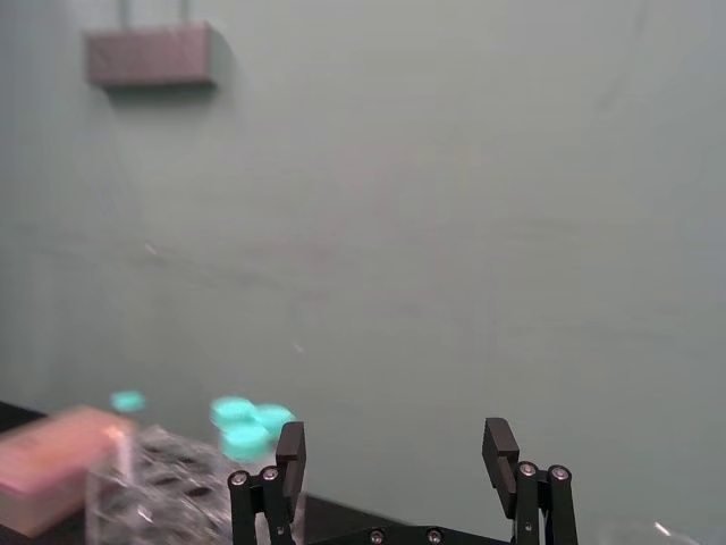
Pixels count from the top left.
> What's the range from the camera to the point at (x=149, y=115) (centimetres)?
The camera sees the point at (x=149, y=115) at a depth of 76.2 centimetres.
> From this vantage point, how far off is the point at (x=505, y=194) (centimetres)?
From the viewpoint of this photo, the point at (x=505, y=194) is 62.8 centimetres away.
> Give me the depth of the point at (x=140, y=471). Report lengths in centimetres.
Relative to the camera, the point at (x=140, y=471) sits at a depth of 35.3 centimetres.
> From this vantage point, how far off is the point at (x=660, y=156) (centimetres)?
In this image, the depth of the point at (x=660, y=156) is roughly 57.0 centimetres.
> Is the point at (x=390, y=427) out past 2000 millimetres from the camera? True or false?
false
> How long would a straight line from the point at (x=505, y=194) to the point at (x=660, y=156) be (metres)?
Measured point to point, the point at (x=505, y=194) and the point at (x=660, y=156) are 0.196 metres apart.
